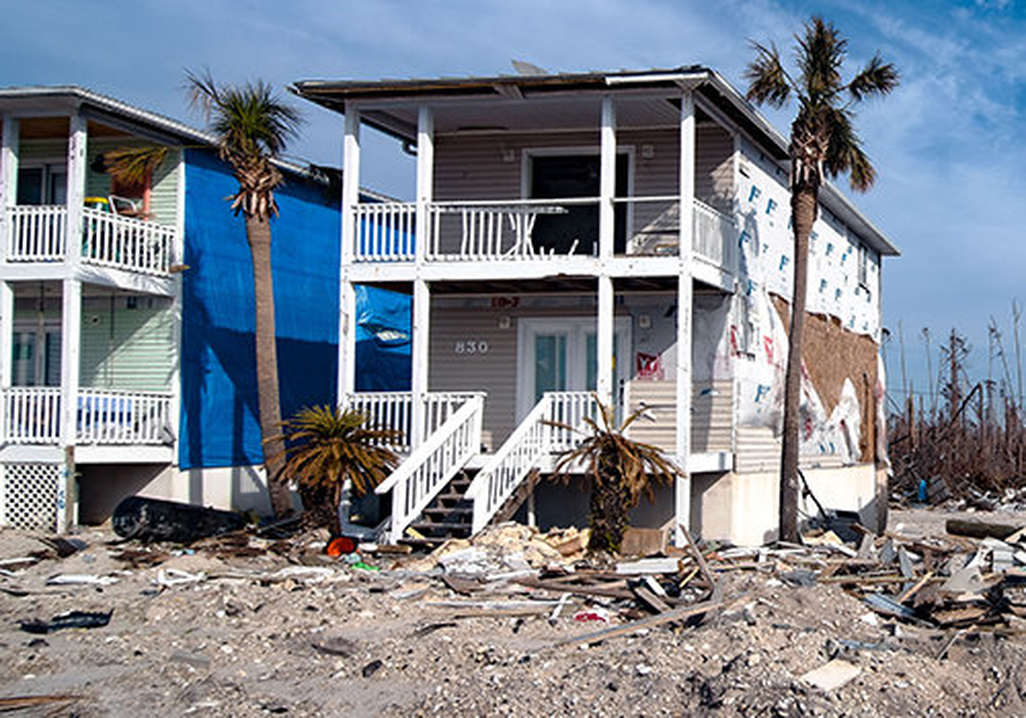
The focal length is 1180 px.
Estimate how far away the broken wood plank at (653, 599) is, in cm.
1141.0
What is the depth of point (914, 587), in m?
12.234
